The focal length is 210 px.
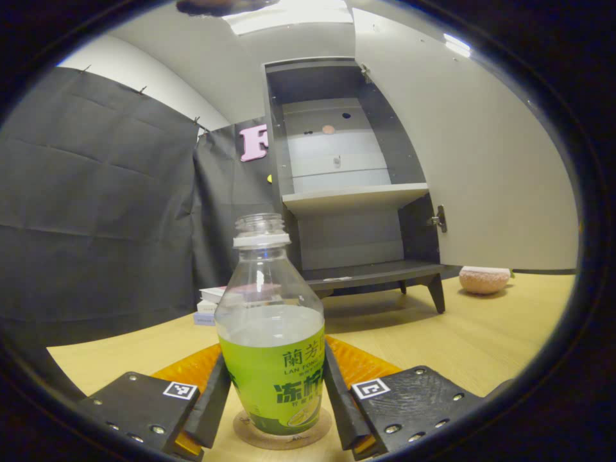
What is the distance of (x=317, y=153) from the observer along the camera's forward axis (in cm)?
71.9

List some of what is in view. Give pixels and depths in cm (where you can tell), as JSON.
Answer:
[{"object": "bottle", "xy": [270, 333], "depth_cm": 8.3}, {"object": "pink plush toy", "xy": [484, 280]}, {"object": "cabinet", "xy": [349, 187]}, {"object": "round coaster", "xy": [282, 435]}]

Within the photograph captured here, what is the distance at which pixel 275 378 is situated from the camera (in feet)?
0.25

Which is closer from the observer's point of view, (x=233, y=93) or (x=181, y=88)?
(x=181, y=88)

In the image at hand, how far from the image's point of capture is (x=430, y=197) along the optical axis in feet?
1.34

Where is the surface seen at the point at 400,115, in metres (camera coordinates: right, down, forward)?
(0.261, -0.337, 0.419)

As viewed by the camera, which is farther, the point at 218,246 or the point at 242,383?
the point at 218,246

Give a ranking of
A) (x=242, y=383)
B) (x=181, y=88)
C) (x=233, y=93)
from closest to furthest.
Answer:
(x=242, y=383) < (x=181, y=88) < (x=233, y=93)

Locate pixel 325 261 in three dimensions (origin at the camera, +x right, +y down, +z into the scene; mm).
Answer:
(58, 113, 667)

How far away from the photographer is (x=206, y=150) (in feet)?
3.77

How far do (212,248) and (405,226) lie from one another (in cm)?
89.0

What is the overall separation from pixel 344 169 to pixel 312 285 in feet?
1.64

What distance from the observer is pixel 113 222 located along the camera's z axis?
578 millimetres

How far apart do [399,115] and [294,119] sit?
48.5cm

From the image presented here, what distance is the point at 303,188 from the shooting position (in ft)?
2.30

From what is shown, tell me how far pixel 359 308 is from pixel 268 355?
544mm

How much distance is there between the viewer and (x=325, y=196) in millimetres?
411

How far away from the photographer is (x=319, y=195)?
412mm
